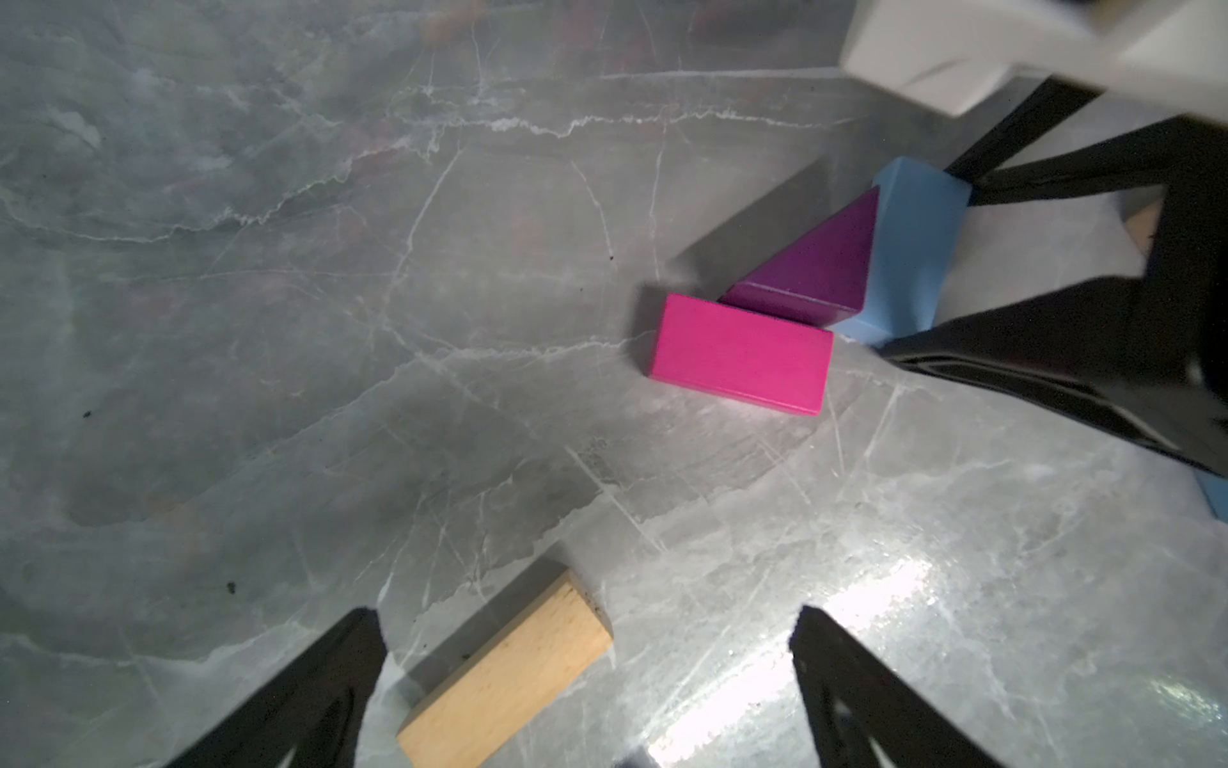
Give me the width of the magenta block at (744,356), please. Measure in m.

0.029 metres wide.

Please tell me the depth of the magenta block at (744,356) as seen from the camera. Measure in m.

It's roughly 0.152 metres from the lens.

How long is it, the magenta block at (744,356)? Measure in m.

Roughly 0.061 metres at its longest.

